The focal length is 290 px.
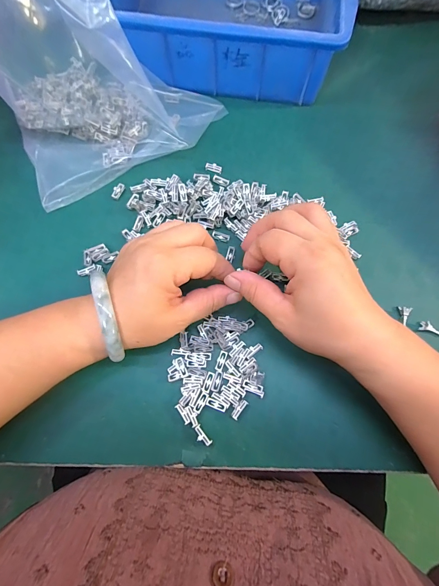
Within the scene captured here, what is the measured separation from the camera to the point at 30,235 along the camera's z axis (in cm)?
27.5

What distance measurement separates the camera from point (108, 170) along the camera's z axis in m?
0.293

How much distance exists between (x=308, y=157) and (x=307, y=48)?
91 millimetres

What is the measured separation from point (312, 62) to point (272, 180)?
11.1 centimetres

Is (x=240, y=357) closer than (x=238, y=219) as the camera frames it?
Yes

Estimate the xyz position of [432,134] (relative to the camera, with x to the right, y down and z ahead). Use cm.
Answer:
(22.7, -16.8, 31.1)

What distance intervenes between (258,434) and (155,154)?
280mm

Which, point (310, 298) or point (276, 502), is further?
point (276, 502)

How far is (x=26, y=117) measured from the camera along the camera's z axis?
0.978ft

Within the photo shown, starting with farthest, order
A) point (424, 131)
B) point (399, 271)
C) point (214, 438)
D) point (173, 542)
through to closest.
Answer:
point (424, 131), point (399, 271), point (214, 438), point (173, 542)

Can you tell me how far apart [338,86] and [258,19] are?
0.134m

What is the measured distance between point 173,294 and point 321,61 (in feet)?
0.869

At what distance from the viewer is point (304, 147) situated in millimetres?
308

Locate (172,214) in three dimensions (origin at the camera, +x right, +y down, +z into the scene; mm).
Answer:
(-45, -75, 280)

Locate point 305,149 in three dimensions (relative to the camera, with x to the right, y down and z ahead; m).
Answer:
(0.091, -0.151, 0.308)

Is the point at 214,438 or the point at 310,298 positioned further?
the point at 214,438

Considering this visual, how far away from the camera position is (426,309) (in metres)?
0.261

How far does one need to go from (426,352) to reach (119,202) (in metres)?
0.285

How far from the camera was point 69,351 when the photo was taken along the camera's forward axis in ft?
0.644

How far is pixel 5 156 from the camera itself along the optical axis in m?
0.305

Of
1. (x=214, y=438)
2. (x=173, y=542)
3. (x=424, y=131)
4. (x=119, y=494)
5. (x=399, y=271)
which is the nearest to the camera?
(x=173, y=542)

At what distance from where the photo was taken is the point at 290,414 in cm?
23.7

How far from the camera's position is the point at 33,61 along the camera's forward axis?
304 mm
